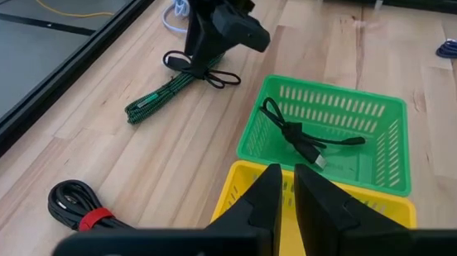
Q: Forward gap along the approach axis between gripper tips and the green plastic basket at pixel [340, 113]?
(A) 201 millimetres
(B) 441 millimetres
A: A
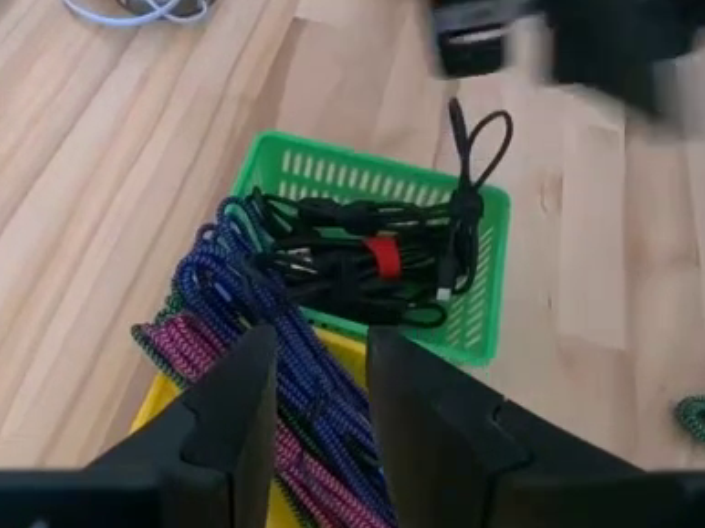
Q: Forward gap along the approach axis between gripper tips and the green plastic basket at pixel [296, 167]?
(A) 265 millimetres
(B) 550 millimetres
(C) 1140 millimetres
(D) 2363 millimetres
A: A
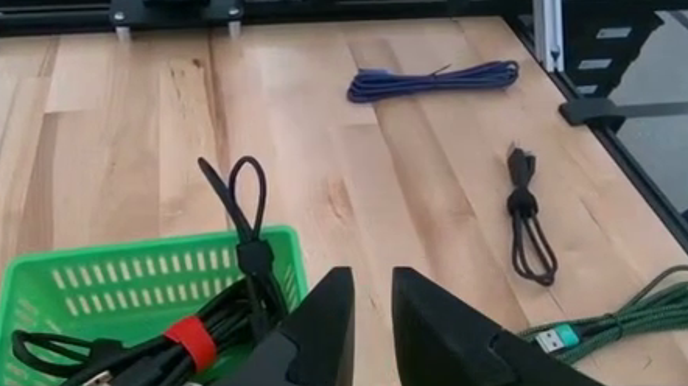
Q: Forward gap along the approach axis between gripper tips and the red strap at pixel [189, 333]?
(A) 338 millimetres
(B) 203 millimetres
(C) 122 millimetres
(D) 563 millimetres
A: C
